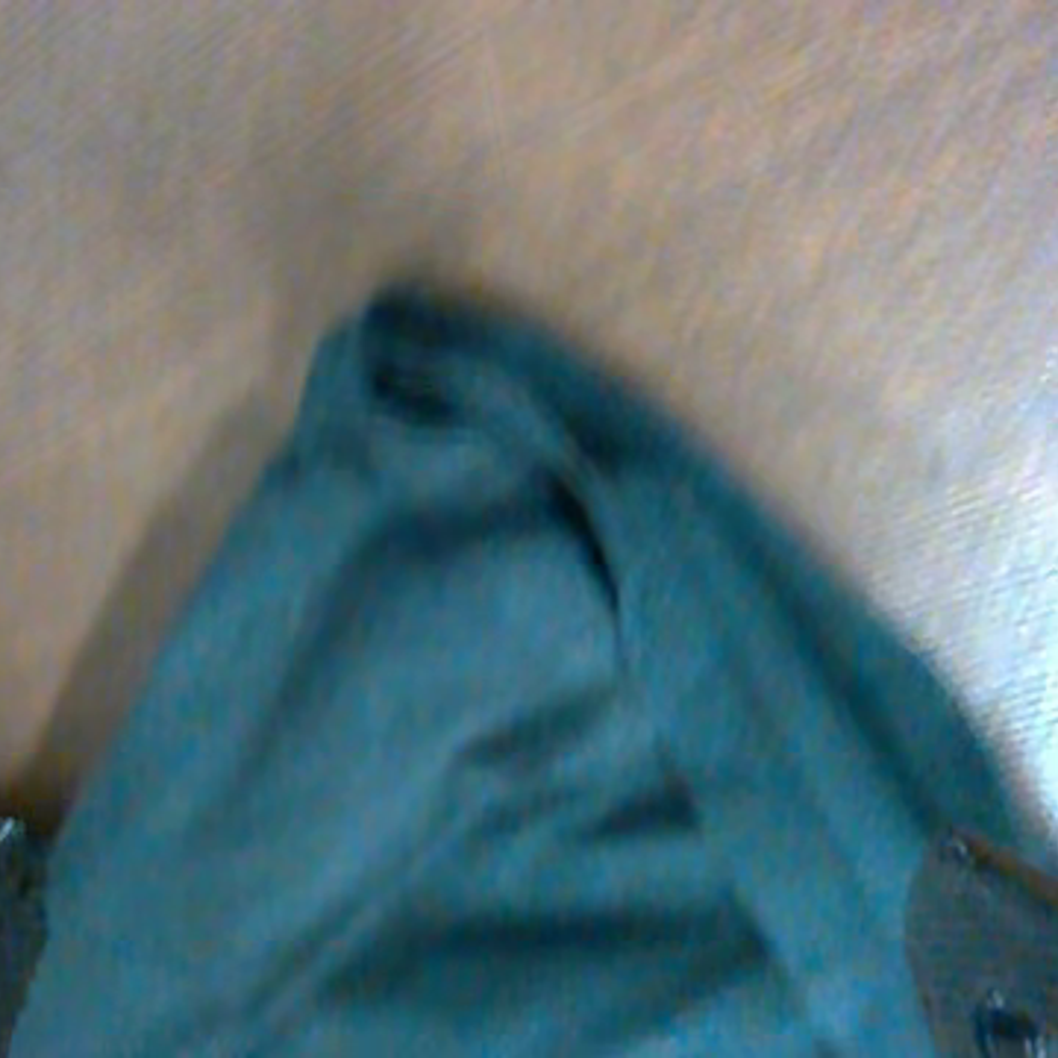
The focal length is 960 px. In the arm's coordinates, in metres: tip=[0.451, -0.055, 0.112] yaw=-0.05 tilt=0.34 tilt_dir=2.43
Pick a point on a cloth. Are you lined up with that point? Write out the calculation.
Cloth: at (545, 765)
Where the gripper would land: (627, 569)
Offset right in the picture ~ -0.018 m
Offset up in the picture ~ -0.049 m
Picture right, in the arm's axes = (cos(yaw), sin(yaw)) = (cos(-0.05), sin(-0.05)) = (0.999, -0.050)
Picture up, in the arm's axes = (-sin(yaw), cos(yaw)) = (0.050, 0.999)
Move = offset right * picture right + offset up * picture up = -0.018 * (0.999, -0.050) + (-0.049) * (0.050, 0.999) = (-0.020, -0.048) m
New position = tip + move = (0.451, -0.055) + (-0.020, -0.048) = (0.431, -0.103) m
Distance to move = sqrt((-0.020)**2 + (-0.048)**2) = 0.052 m
Lined up (within 0.02 m)? 0.052 >= 0.02, so no
